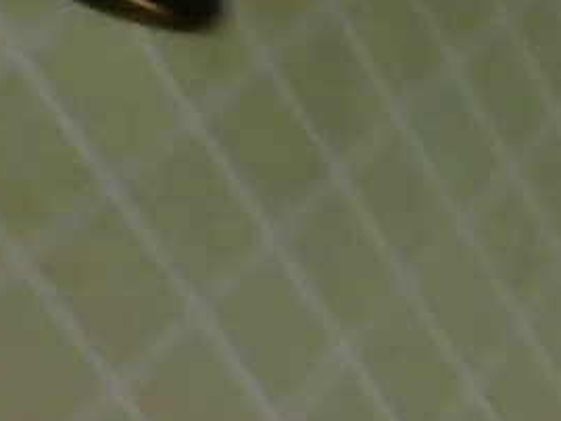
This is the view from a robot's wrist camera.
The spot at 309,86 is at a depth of 47.7 centimeters.
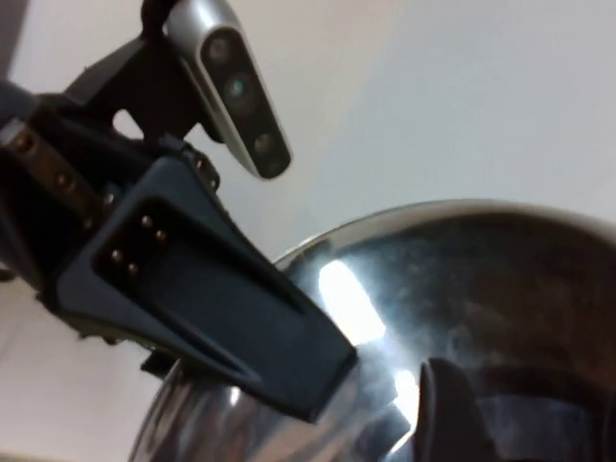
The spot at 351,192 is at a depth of 121.2 centimeters.
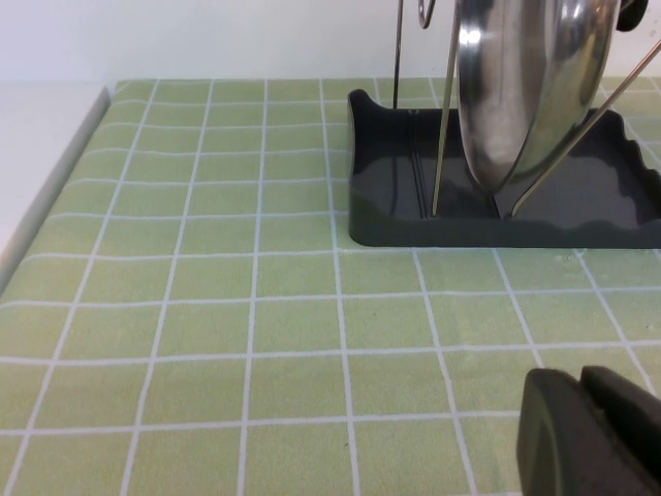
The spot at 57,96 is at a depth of 58.7 centimeters.
